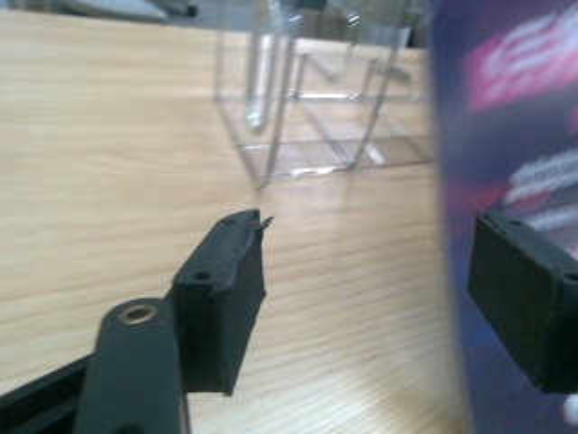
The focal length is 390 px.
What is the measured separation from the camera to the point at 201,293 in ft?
0.227

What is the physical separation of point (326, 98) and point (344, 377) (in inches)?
11.15

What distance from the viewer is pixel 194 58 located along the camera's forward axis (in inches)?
15.45

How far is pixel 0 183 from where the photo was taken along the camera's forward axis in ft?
0.758

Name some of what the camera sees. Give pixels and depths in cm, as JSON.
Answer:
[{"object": "magazine cover", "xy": [575, 136], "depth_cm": 14.3}, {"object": "rack", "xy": [331, 98], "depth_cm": 39.1}]

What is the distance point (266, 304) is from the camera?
0.203 metres

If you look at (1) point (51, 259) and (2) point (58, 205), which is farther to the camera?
(2) point (58, 205)

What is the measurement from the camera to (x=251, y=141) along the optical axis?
0.305 meters

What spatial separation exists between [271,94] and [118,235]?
0.112 m

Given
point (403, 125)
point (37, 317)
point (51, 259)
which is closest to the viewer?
point (37, 317)

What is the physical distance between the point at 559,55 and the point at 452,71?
40 millimetres

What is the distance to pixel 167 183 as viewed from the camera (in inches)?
10.05

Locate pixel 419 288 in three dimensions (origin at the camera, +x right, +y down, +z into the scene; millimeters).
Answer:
(79, 43, 229)

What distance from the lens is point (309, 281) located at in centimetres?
21.9

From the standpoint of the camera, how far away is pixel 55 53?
13.73 inches

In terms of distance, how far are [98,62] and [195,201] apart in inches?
7.57

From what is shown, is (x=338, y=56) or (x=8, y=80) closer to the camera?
(x=8, y=80)

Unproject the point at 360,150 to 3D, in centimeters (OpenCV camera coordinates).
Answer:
(6.0, -5.5, 32.5)
